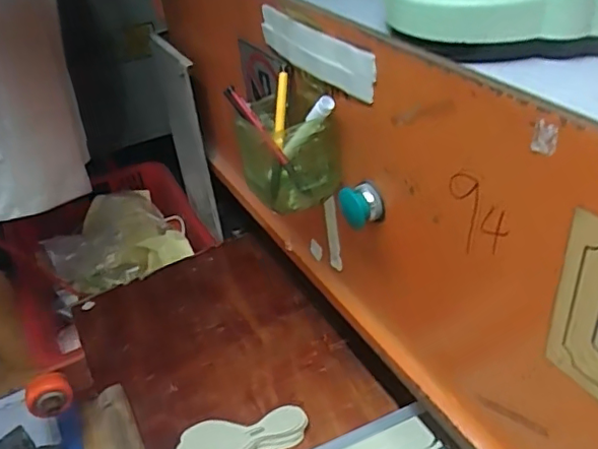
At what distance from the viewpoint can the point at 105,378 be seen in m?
0.771

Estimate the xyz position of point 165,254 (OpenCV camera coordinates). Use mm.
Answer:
(-256, 58, 1119)

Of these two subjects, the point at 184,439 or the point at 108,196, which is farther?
the point at 108,196

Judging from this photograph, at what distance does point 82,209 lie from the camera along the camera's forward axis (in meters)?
1.289

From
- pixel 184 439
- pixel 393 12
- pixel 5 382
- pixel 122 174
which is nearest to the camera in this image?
pixel 393 12

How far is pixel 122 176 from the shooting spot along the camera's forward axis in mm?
1258

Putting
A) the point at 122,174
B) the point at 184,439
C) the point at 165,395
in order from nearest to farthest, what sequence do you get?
1. the point at 184,439
2. the point at 165,395
3. the point at 122,174

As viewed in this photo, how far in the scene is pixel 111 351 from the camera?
31.65 inches

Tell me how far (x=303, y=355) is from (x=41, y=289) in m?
0.636

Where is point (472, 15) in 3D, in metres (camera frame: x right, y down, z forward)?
(0.108, -0.130, 0.368)

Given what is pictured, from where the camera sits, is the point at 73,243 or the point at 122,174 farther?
the point at 122,174

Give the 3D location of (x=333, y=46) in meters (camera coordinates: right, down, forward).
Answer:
(0.028, -0.144, 0.473)

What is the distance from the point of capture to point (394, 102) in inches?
16.96

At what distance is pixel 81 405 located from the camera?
1.008 metres

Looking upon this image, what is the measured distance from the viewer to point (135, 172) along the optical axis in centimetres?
126.3

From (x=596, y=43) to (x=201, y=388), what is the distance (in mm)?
571

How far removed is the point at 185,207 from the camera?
1.255 meters

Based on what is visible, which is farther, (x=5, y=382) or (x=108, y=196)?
(x=108, y=196)

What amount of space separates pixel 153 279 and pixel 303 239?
1.077ft

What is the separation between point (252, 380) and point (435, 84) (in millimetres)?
478

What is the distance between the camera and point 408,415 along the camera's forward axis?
2.023 ft

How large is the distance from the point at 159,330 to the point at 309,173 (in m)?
0.396

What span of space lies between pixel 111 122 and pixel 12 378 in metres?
0.634
